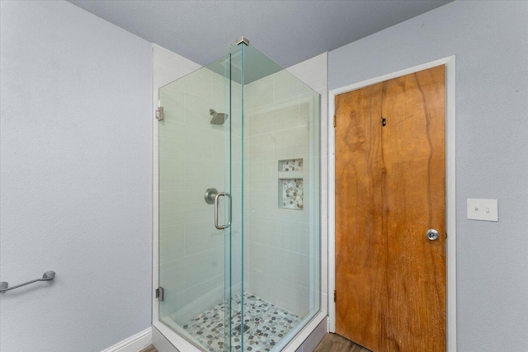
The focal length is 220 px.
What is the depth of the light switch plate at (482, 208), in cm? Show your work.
Endpoints: (466, 210), (498, 210)
Actual size ≈ 17.2 cm
Apparent size = 498 - 466 = 32 px
Distance from the camera = focal length × actual size / apparent size = 220 × 17.2 / 32 = 118.2 cm
